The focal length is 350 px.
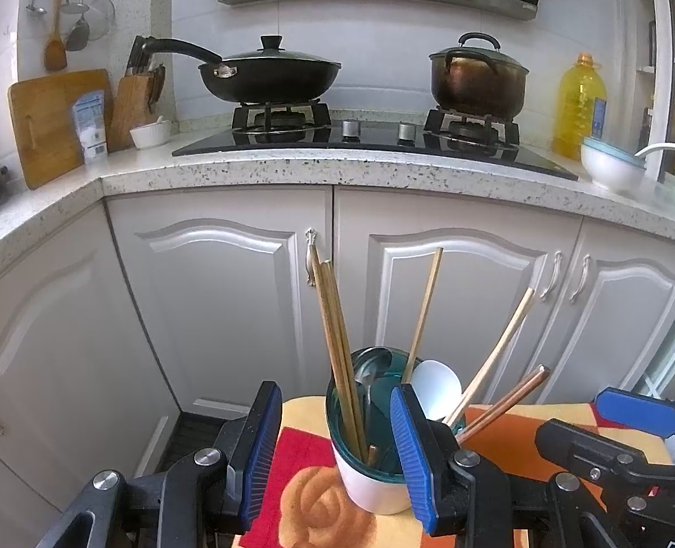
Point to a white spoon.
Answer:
(432,387)

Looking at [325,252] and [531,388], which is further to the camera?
[325,252]

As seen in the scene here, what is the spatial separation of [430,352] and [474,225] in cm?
28.3

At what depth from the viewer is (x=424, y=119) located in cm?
94.3

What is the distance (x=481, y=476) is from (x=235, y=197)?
0.55 meters

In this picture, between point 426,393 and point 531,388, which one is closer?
point 531,388

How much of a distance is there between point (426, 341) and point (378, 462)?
438 mm

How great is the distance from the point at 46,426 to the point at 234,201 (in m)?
0.51

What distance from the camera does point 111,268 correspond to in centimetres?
60.1

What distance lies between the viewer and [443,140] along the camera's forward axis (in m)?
0.67

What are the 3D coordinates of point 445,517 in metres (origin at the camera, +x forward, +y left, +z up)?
(0.060, -0.024, -0.053)

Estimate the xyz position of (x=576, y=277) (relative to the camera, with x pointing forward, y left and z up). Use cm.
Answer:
(55.5, -46.1, 0.5)

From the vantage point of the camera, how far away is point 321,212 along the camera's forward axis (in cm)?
54.7

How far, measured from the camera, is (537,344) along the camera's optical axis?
2.125ft

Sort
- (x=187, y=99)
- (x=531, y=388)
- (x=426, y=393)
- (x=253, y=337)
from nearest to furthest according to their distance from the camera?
(x=531, y=388) < (x=426, y=393) < (x=253, y=337) < (x=187, y=99)

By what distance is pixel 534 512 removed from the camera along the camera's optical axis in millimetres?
57

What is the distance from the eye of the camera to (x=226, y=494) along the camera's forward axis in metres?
0.07

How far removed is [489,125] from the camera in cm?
62.8
